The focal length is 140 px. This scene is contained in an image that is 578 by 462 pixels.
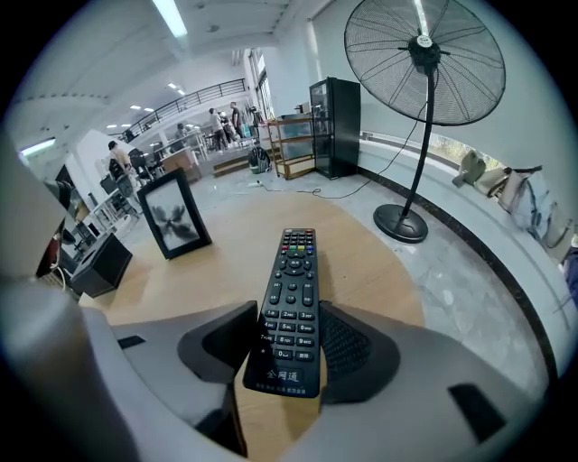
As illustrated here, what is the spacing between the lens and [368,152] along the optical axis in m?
1.275

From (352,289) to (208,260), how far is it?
0.780 ft

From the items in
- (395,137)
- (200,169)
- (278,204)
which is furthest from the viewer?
(200,169)

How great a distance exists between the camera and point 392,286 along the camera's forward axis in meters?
0.144

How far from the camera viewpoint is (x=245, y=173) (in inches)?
87.69

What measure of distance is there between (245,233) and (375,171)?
1643 mm

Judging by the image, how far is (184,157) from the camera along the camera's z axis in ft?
6.982

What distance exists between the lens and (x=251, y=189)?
1634mm

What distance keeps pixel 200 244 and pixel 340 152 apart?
5.282 feet

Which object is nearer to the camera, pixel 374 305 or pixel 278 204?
pixel 374 305

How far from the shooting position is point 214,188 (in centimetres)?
195.4

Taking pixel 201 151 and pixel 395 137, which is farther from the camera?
pixel 201 151

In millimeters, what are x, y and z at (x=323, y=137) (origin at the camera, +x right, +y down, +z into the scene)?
(375, -1077, 1303)

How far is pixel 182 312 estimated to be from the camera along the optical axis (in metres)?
0.152

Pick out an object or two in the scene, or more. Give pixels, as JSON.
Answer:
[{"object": "black remote control", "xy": [293, 270]}]

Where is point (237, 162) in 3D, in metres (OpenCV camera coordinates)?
(-1.146, -1.534, 2.618)

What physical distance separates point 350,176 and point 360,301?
5.793 ft

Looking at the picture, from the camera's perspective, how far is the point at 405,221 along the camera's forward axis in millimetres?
797
